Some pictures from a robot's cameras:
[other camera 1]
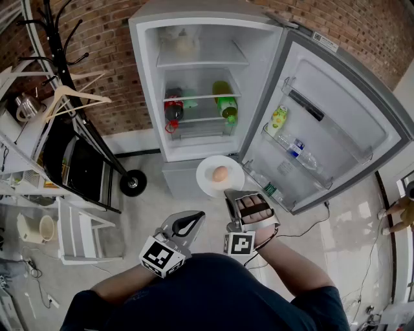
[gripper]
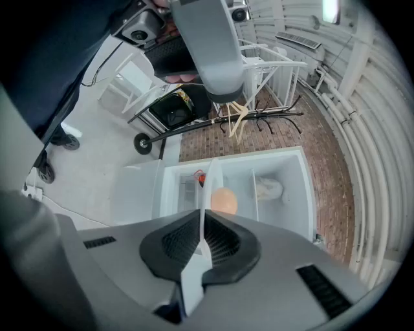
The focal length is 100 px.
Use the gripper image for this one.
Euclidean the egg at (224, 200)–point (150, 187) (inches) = 22
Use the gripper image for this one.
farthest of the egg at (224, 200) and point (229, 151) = point (229, 151)
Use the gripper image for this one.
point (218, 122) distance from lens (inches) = 33
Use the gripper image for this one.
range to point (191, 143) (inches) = 55
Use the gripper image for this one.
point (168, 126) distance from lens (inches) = 50
